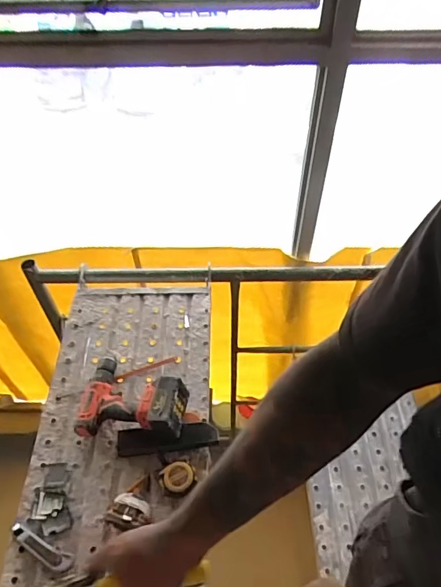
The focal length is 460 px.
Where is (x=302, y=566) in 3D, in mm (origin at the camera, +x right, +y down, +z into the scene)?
(415, 1390, 2329)

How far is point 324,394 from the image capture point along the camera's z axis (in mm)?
427

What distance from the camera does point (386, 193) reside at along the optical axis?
4.871 ft

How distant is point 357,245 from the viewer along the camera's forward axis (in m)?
1.575

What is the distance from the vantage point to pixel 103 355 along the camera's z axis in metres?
1.138

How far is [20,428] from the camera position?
102.24 inches

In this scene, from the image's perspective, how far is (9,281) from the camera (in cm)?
173.2

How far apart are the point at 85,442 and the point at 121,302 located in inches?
15.76

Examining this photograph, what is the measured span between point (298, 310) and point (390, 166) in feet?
2.103

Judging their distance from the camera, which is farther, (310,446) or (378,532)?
(378,532)

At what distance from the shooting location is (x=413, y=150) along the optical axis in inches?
54.93

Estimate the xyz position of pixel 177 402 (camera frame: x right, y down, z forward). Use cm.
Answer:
(-8.9, 22.8, 95.6)

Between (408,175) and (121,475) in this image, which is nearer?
(121,475)

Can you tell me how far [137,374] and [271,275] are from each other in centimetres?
48.1

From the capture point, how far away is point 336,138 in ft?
4.131

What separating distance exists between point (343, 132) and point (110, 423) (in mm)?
960

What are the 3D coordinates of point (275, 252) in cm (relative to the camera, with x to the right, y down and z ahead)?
(19.3, -14.3, 160.2)

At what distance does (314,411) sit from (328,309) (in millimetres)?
1445

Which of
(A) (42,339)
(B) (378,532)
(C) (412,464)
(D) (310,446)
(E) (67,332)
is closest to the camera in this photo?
(D) (310,446)

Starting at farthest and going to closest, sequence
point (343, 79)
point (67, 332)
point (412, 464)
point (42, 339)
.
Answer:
1. point (42, 339)
2. point (67, 332)
3. point (343, 79)
4. point (412, 464)

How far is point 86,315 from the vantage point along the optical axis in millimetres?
1225

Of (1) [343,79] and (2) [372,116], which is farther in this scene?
(2) [372,116]

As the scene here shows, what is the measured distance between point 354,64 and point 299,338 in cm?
113.7
